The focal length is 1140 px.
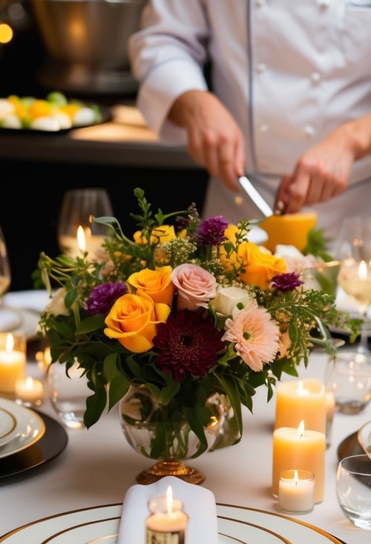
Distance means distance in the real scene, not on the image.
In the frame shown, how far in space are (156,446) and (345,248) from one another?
59cm

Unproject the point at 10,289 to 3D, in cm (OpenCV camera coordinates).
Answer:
(-51, 5, 335)

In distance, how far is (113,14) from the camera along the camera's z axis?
336 cm

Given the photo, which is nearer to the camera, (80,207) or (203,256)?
(203,256)

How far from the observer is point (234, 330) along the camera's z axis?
3.48 feet

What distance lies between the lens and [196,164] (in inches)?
114

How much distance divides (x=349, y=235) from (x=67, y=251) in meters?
0.44

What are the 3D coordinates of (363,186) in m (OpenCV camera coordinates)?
(0.37, -0.18, 2.37)

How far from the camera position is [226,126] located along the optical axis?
2.06 meters

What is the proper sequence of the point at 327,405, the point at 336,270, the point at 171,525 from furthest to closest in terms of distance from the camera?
1. the point at 336,270
2. the point at 327,405
3. the point at 171,525

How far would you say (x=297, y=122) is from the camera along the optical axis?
2.32 m

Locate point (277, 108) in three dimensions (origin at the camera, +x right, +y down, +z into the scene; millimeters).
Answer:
(188, -332, 2314)

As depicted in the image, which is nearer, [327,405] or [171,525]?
[171,525]

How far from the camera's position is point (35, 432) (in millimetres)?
1267

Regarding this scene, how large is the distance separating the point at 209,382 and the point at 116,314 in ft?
0.37

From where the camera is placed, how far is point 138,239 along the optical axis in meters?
1.19

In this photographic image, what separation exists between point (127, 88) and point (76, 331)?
2444mm

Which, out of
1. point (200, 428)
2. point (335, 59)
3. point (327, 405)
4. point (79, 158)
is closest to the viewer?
point (200, 428)

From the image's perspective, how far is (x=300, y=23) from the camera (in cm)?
230

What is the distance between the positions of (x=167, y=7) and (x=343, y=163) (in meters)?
0.63

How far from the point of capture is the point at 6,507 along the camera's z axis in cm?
111

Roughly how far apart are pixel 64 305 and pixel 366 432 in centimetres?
36

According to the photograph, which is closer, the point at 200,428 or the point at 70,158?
the point at 200,428
